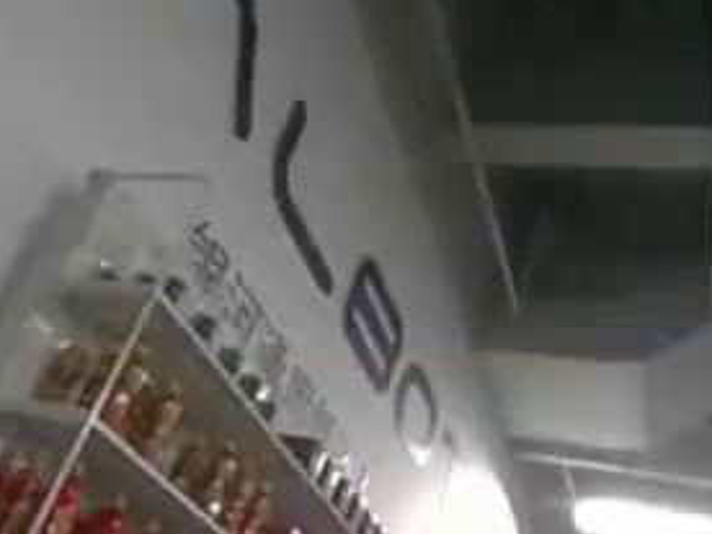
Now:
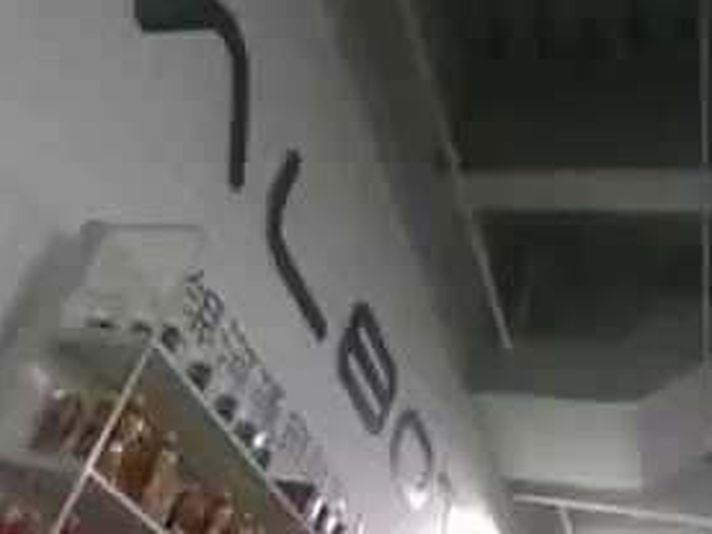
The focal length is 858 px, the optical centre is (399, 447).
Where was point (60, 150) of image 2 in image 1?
[64, 96]
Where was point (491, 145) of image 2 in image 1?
[502, 103]
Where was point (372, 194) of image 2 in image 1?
[380, 146]
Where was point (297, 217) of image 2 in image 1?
[303, 168]
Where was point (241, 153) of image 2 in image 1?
[246, 102]
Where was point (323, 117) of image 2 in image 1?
[331, 66]
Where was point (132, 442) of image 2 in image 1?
[137, 393]
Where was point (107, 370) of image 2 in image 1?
[111, 321]
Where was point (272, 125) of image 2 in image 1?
[278, 73]
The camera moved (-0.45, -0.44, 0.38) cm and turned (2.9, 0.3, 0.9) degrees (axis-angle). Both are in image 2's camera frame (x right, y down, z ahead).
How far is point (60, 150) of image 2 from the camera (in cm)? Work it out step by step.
Match in image 1: (64, 96)
Lens distortion: small
With the camera's turn undone = (64, 96) rotated by (-2.9, -0.3, -0.9) degrees = (60, 150)
Parallax in x = 60 - 60 = 0 px, too small to triangulate
Depth: about 216.5 cm
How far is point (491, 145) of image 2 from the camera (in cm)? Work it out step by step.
Match in image 1: (502, 103)
Lens distortion: small
With the camera's turn undone = (502, 103) rotated by (-2.9, -0.3, -0.9) degrees = (491, 151)
Parallax in y = 151 - 145 = 6 px, too small to triangulate
Depth: about 434.8 cm
